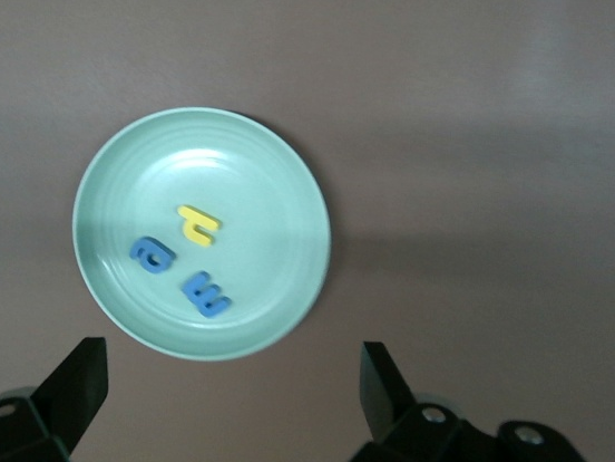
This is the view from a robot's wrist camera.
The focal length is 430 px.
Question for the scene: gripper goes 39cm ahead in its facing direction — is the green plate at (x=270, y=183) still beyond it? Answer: no
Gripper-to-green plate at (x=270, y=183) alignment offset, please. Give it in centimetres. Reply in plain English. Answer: The offset is 1.6cm right and 5.9cm up.
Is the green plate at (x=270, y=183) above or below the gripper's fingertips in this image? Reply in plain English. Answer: The green plate at (x=270, y=183) appears above the gripper's fingertips in the image.
